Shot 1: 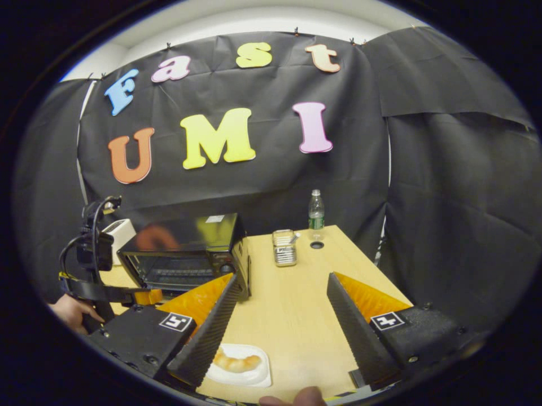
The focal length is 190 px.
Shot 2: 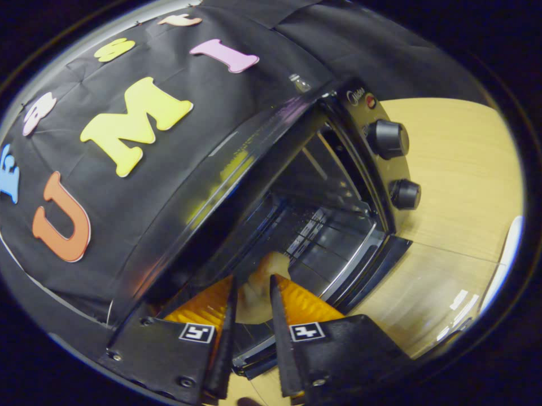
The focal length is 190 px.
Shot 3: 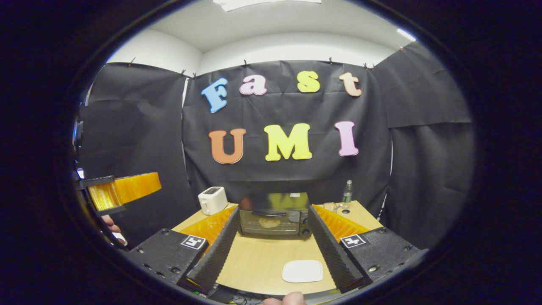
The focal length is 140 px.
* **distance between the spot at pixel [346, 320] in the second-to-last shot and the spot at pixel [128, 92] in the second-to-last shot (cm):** 82.1
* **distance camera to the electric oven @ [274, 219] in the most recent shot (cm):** 51.4
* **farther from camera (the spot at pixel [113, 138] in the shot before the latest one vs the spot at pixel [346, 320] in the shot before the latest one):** spot at pixel [113, 138] in the shot before the latest one
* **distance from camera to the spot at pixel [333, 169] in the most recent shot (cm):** 95.8
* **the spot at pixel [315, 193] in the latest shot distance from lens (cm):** 98.5
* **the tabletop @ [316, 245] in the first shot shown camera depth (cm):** 64.1
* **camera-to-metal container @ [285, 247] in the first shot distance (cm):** 57.2
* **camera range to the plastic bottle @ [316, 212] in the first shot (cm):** 69.0
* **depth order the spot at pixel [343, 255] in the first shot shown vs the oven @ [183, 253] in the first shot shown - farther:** spot at pixel [343, 255] in the first shot shown
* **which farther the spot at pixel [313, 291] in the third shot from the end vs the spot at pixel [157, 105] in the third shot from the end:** spot at pixel [157, 105] in the third shot from the end
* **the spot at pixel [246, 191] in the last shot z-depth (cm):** 105.6
